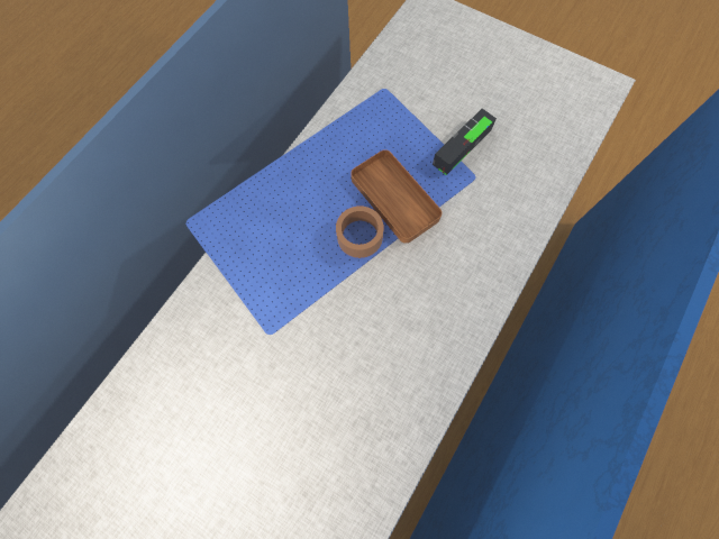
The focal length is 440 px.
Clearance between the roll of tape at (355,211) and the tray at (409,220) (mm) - 15 millimetres
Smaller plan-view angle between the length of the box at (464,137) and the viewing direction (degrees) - 47 deg
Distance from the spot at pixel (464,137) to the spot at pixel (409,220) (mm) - 225 millimetres
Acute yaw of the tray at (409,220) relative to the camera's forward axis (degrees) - 33 deg
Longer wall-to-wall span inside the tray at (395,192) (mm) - 205 millimetres
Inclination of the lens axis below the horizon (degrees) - 71 deg
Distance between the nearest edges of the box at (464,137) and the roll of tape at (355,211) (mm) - 193 millimetres
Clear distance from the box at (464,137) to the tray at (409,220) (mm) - 67 millimetres
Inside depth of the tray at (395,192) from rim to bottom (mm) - 24 millimetres
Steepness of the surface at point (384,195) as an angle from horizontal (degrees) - 0 deg
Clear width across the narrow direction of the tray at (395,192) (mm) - 104 millimetres
